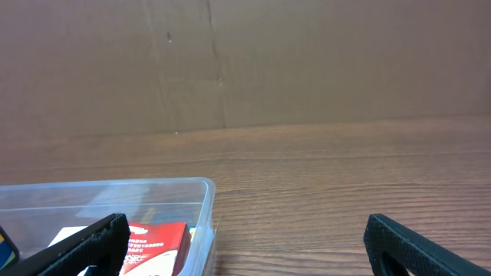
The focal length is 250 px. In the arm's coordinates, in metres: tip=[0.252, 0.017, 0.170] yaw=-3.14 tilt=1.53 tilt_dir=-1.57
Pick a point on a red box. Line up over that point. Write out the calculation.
Red box: at (156, 241)
Spot straight below the gripper: below the picture
Gap right in the picture ≈ -0.099 m
Gap up in the picture ≈ 0.103 m
Picture right, in the arm's axes = (cos(yaw), sin(yaw)) = (cos(-3.14), sin(-3.14)) = (-1.000, -0.002)
Picture up, in the arm's axes = (-sin(yaw), cos(yaw)) = (0.002, -1.000)
Move = gap right × picture right + gap up × picture up = -0.099 × (-1.000, -0.002) + 0.103 × (0.002, -1.000) = (0.099, -0.103) m
Goal = tip + move = (0.252, 0.017) + (0.099, -0.103) = (0.351, -0.086) m
Distance to move = √(0.099² + (-0.103)²) = 0.143 m
Lined up before moving (within 0.02 m)? 0.143 ≥ 0.02, so no
